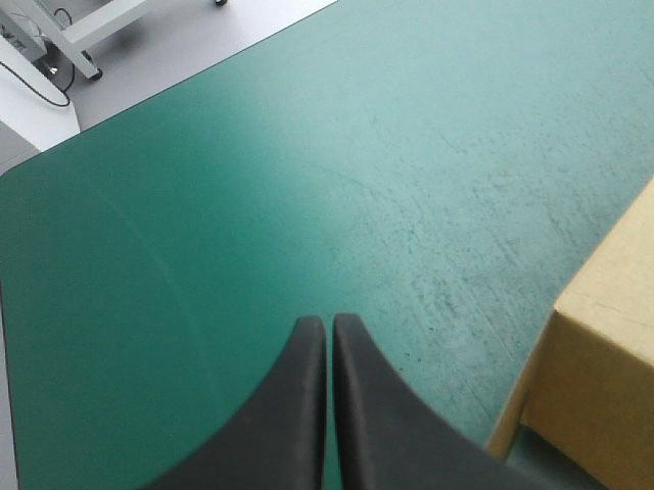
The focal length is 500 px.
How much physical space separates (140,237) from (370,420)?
0.524m

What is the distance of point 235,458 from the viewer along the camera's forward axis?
0.064m

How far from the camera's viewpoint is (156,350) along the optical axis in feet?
1.611

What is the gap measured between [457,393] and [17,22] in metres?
2.085

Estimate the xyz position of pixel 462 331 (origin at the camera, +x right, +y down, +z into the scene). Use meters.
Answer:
(0.118, 0.094, 0.428)

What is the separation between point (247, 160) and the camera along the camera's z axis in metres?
0.566

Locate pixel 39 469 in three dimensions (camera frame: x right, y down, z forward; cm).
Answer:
(-26.0, 22.9, 46.7)

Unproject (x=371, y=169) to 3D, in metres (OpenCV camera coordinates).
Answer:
(0.050, -0.052, 0.521)

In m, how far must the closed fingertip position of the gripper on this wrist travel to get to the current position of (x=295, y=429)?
0.048

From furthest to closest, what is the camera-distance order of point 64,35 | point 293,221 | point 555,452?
1. point 64,35
2. point 293,221
3. point 555,452

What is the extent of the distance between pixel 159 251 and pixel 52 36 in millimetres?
1559

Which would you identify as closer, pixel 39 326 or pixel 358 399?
pixel 358 399

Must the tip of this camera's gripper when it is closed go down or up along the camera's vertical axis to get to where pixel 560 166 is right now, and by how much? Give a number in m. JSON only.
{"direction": "up", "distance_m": 0.081}

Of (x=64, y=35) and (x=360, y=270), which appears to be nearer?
(x=360, y=270)

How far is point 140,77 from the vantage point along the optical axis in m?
1.881

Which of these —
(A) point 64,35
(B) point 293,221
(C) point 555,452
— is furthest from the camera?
(A) point 64,35

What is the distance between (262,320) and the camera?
478 millimetres

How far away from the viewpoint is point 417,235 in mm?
477

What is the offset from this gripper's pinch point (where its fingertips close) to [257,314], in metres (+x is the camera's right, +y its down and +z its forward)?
(-0.064, 0.059, 0.362)

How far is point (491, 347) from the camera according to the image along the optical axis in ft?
1.368

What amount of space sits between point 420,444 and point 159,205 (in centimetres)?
54.0

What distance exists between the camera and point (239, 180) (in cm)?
55.7

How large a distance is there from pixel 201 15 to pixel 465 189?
174.9 centimetres

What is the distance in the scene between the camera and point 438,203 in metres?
0.486

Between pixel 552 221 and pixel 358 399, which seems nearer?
pixel 358 399

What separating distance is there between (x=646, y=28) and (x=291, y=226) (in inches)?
16.16

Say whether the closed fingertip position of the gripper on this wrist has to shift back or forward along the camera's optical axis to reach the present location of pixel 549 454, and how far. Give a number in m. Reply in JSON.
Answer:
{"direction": "forward", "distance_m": 0.256}
